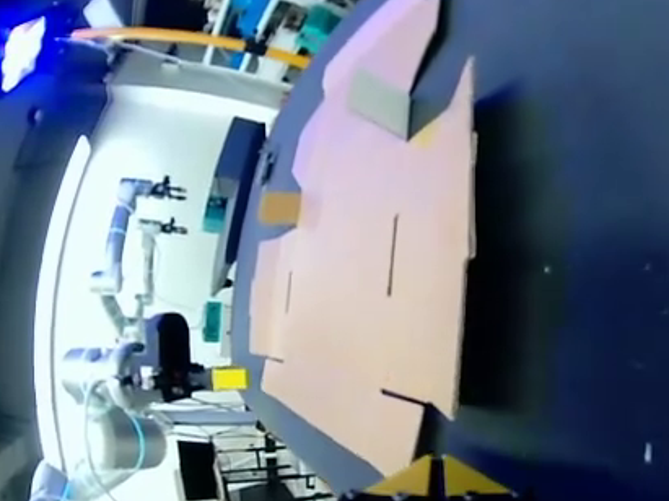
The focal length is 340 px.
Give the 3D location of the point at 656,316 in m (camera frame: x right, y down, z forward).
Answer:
(0.079, 0.012, 0.056)

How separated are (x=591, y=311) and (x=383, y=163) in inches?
6.43

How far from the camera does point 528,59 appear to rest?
12.0 centimetres

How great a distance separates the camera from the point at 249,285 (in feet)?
2.023

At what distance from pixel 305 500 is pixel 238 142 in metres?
1.877

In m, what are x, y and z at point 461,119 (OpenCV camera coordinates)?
(0.044, -0.052, 0.117)

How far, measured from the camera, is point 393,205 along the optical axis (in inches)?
7.49

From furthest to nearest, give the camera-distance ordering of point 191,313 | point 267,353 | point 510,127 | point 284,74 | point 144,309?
point 284,74, point 191,313, point 144,309, point 267,353, point 510,127

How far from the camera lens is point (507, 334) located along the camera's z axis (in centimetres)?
10.2

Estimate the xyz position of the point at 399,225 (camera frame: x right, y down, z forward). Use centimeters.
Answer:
(3.4, -1.4, 17.9)

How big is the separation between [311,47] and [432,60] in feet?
9.159

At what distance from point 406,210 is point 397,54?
0.158 meters

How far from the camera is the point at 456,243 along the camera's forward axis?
107 millimetres

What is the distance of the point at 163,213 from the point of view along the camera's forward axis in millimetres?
3058

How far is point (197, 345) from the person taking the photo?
2.913 meters

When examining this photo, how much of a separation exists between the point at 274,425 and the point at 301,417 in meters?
0.108

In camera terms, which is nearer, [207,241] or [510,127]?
[510,127]

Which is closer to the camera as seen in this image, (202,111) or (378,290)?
(378,290)

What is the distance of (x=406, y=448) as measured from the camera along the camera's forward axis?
0.127 m

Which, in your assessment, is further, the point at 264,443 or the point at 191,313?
the point at 191,313

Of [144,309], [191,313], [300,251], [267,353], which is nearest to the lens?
[300,251]

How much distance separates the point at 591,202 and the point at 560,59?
0.232 ft

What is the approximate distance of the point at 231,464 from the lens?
80.84 inches
